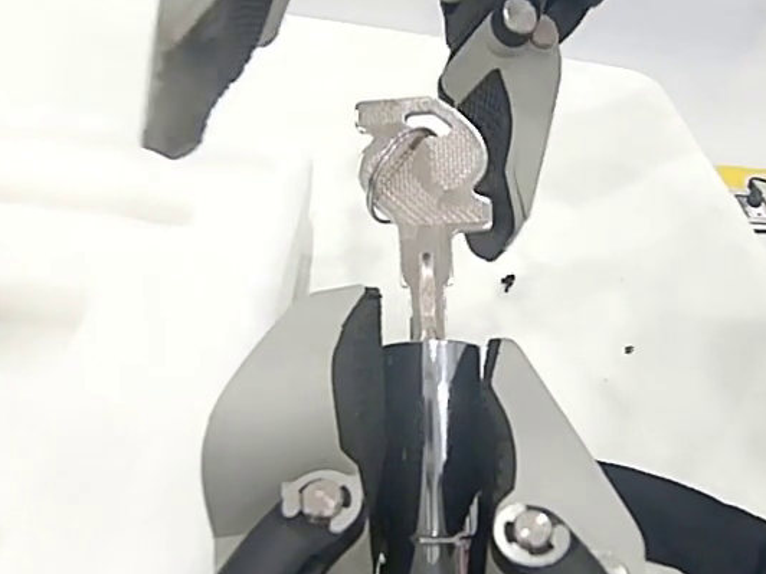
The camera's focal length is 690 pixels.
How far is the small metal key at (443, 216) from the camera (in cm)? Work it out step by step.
Physical size ≈ 2.1 cm
Opposite edges: (385, 221), (492, 213)
Size in pixels = √((492 − 385)² + (221 − 213)²) = 107 px
Distance from the camera = focal length × physical size ÷ size in pixels = 690 × 2.1 ÷ 107 = 13.5 cm
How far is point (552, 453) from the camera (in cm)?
10.0
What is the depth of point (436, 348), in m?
0.120
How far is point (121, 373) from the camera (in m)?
0.247
